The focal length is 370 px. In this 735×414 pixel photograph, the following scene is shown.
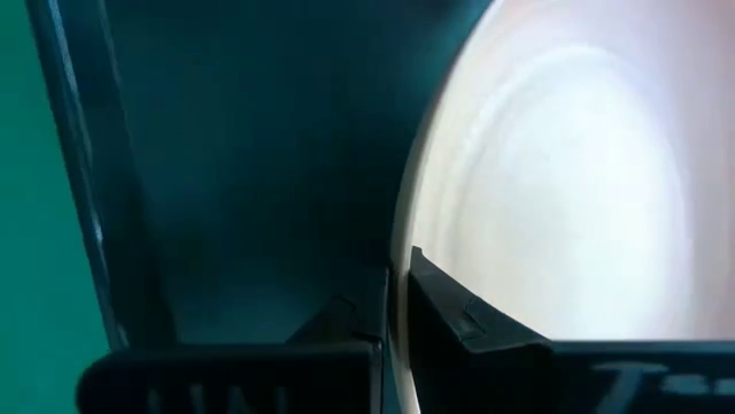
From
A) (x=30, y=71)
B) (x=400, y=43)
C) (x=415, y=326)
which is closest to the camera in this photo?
(x=415, y=326)

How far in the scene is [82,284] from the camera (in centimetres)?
16.0

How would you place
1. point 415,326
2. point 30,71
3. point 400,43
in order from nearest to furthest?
1. point 415,326
2. point 30,71
3. point 400,43

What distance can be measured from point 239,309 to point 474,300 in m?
0.143

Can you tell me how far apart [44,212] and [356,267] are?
14.3 centimetres

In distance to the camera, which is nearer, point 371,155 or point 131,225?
point 131,225

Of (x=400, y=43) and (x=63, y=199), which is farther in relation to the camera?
(x=400, y=43)

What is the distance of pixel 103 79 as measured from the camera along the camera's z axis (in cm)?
16.2

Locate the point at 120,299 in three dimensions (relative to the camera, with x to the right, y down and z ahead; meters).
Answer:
(-0.110, 0.041, 0.165)

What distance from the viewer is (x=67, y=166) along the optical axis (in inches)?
6.20

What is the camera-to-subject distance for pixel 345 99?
0.654ft

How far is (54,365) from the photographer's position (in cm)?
15.8

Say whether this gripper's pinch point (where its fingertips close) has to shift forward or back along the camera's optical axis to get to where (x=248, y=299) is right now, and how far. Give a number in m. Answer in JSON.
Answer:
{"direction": "forward", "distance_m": 0.076}

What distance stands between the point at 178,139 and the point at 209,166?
0.018 meters

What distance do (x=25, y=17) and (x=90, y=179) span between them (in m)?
0.071

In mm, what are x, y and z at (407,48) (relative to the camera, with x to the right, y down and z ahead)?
(23, -90, 210)

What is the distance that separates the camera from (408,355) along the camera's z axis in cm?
9.0

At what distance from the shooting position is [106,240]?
16.2cm

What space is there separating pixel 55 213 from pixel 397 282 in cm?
15.6

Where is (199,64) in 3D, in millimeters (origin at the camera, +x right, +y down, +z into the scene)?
(-80, -69, 178)

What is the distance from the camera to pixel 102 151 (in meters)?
0.162

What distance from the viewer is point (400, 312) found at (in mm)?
93

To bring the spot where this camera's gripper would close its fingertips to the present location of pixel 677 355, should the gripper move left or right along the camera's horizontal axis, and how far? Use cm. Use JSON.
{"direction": "right", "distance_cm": 1.8}

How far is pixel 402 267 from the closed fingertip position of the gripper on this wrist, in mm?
18

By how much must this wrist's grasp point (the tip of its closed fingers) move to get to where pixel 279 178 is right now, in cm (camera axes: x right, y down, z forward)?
(-5.5, -3.3, 8.0)

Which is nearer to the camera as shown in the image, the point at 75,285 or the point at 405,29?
the point at 75,285
